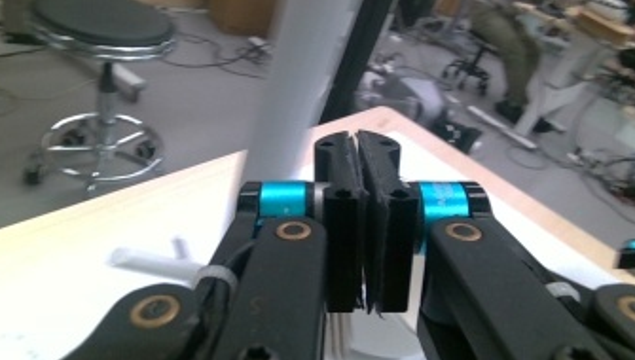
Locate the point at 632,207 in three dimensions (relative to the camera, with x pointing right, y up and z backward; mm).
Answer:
(1900, -166, -2476)

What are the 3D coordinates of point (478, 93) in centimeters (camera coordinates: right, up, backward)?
(125.8, 67.5, -319.0)

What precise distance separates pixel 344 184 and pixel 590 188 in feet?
9.54

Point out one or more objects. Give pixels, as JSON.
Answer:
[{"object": "smooth white post", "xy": [302, 71]}]

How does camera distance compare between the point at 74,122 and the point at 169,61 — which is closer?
the point at 74,122

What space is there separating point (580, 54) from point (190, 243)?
9.032ft

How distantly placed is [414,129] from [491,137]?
2125 mm

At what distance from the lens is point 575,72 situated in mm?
2490

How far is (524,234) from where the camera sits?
0.54 m

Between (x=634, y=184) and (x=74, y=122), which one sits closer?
(x=74, y=122)

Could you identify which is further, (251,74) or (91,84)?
(251,74)

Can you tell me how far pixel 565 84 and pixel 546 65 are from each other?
0.17 metres

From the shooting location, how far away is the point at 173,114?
1636mm

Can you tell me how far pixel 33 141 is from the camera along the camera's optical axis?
4.156 ft

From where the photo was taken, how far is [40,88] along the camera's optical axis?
1.48 meters

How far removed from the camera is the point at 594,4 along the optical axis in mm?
2315

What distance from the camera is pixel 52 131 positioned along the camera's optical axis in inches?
47.94

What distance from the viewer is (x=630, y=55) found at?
3350 mm
